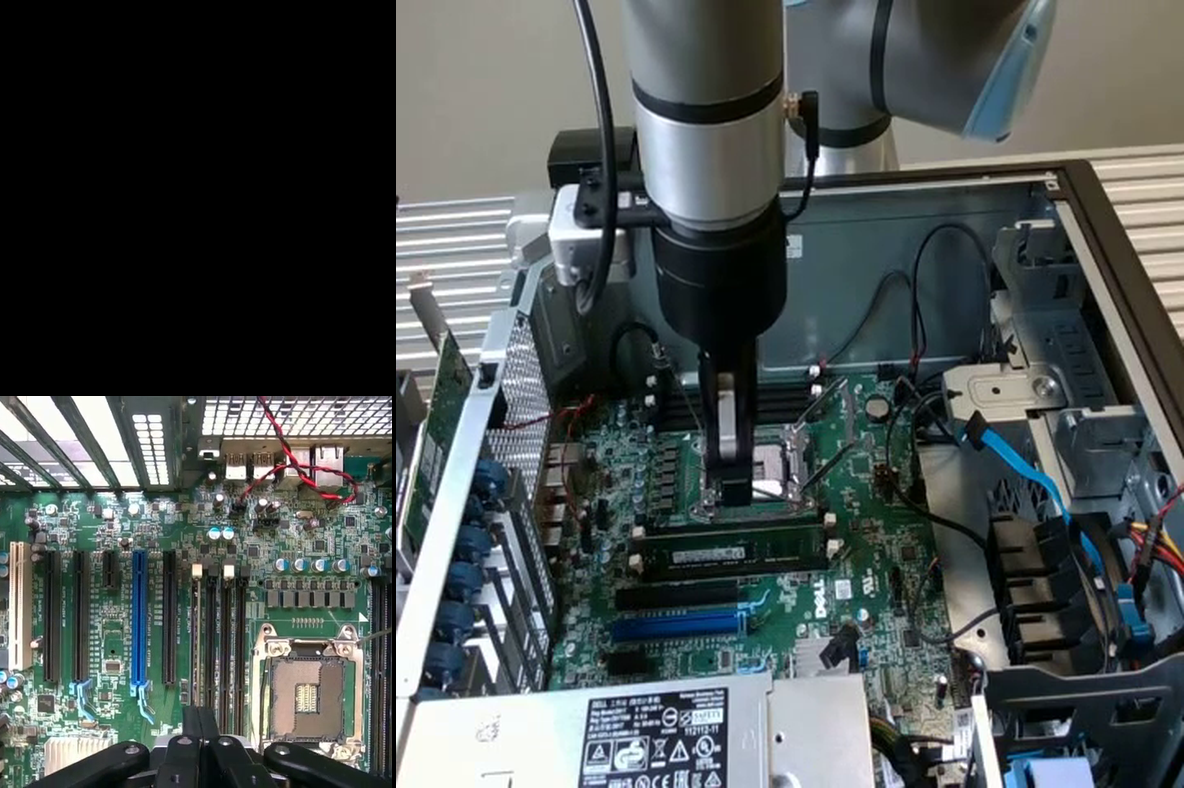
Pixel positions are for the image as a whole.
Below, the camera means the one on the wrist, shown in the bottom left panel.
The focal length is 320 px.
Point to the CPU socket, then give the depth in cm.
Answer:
[310,698], 22.6 cm

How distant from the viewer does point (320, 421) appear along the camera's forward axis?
0.176 metres

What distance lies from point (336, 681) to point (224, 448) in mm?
173

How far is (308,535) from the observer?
0.229m

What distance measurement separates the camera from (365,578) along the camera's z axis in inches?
9.06

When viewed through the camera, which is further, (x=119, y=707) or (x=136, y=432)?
(x=119, y=707)

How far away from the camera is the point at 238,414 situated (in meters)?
0.168

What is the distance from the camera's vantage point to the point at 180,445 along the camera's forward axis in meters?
0.164

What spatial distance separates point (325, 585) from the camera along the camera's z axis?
0.749 ft

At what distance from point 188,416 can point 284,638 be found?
0.152 m

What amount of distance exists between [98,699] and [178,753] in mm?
146

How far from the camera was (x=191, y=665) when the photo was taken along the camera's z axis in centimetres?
22.3

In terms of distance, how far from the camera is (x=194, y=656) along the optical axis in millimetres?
223

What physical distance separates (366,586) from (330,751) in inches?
4.59

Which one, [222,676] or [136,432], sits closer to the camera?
[136,432]

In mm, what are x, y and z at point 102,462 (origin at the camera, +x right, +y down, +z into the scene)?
(-52, -72, 176)

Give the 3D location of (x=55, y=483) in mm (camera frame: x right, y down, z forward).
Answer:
(-94, -73, 209)
